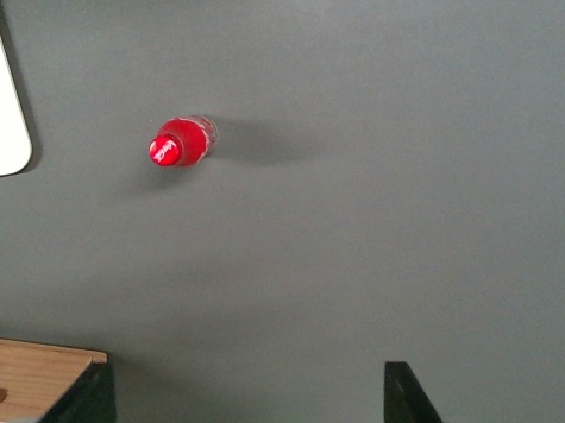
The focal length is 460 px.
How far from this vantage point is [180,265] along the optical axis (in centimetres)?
61.5

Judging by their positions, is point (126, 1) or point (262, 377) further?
point (262, 377)

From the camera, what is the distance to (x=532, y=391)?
26.83 inches

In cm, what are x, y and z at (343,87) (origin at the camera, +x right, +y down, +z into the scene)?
(7.5, -15.5, 57.2)

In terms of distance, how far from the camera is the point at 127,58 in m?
0.55

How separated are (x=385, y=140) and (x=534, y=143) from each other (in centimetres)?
19.2

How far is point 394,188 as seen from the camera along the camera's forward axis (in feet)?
1.98

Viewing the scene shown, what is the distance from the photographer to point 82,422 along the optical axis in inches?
4.56

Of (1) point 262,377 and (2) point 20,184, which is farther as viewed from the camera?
(1) point 262,377

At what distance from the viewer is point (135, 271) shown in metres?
0.61

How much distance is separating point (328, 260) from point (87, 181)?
0.33m

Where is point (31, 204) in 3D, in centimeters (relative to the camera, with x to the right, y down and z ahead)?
(-32.7, -0.9, 58.8)

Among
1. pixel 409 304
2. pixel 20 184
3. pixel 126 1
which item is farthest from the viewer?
pixel 409 304

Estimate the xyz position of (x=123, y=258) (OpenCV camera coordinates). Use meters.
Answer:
(-0.214, 0.063, 0.611)

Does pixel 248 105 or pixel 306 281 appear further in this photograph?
pixel 306 281

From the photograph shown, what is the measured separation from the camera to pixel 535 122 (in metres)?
0.59

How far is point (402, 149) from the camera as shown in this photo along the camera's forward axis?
592 millimetres

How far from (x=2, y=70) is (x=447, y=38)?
541 millimetres

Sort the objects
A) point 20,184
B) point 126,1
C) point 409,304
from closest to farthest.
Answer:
point 126,1 → point 20,184 → point 409,304

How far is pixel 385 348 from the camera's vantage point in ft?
2.15

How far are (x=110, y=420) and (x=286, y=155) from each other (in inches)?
18.83

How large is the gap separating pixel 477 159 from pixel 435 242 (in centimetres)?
12.2

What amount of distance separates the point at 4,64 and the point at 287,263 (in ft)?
1.41
